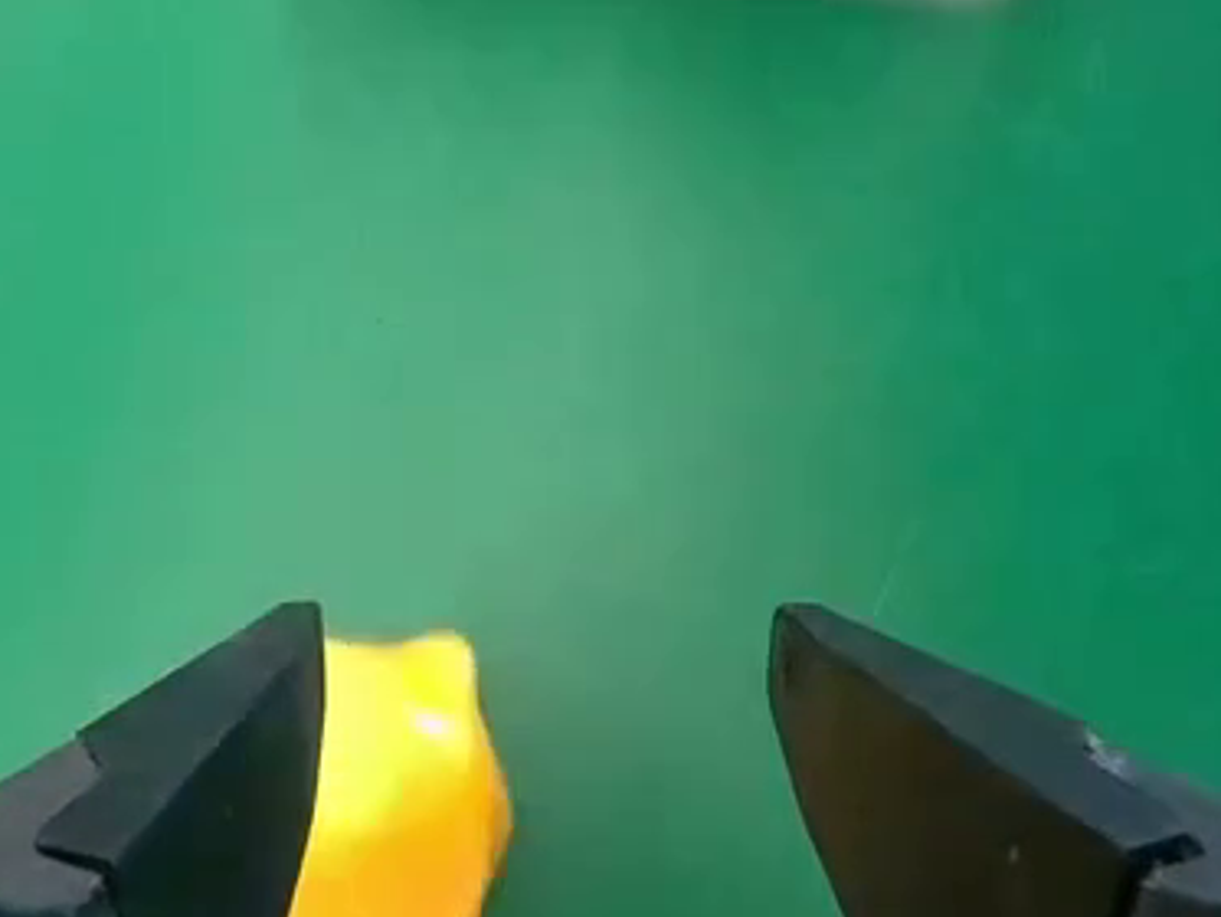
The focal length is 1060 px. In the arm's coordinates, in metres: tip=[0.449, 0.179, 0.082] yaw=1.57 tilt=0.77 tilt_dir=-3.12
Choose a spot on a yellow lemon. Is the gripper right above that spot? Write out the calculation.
Yellow lemon: at (414, 813)
Where the gripper would land: (536, 781)
Offset right in the picture ≈ -0.018 m
Offset up in the picture ≈ -0.010 m
Picture right, in the arm's axes = (cos(yaw), sin(yaw)) = (cos(1.57), sin(1.57)) = (0.001, 1.000)
Picture up, in the arm's axes = (-sin(yaw), cos(yaw)) = (-1.000, 0.001)
Move = offset right × picture right + offset up × picture up = -0.018 × (0.001, 1.000) + (-0.010) × (-1.000, 0.001) = (0.010, -0.018) m
Goal = tip + move = (0.449, 0.179) + (0.010, -0.018) = (0.459, 0.161) m
Distance to move = √(0.010² + (-0.018)²) = 0.021 m
Lined up (within 0.02 m)? 0.021 ≥ 0.02, so no
